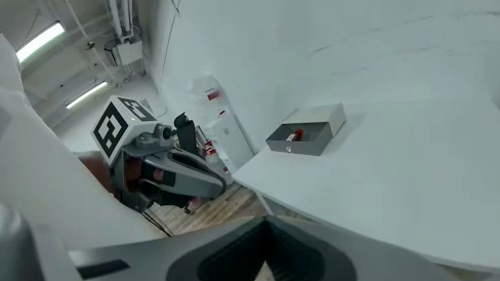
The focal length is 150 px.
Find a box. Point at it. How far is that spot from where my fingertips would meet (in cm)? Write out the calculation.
Where the fingertips would meet: at (257, 216), depth ≈ 10.7 cm
Box: at (321, 123), depth ≈ 50.4 cm
Forward = object depth - fingertip depth = 50.4 - 10.7 = 39.7 cm
Right of the fingertips ≈ 18.8 cm
Down from the fingertips ≈ -12.0 cm
Total distance = √(forward² + right² + down²) = √(39.7² + 18.8² + (-12.0)²) = 45.5 cm
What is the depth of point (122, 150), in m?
0.135
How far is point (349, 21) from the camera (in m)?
0.452
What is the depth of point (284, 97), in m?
0.890
